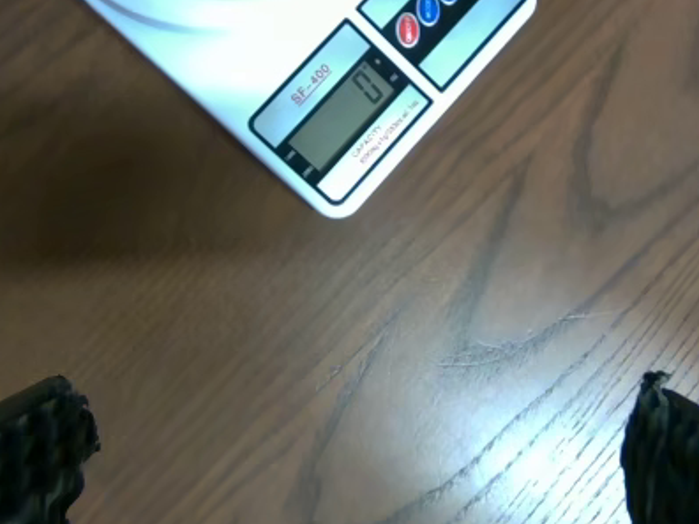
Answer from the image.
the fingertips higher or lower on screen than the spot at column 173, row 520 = higher
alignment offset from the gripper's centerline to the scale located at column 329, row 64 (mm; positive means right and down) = [-15, -20]
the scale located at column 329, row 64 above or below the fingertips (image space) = above
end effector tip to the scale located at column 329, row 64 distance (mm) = 194
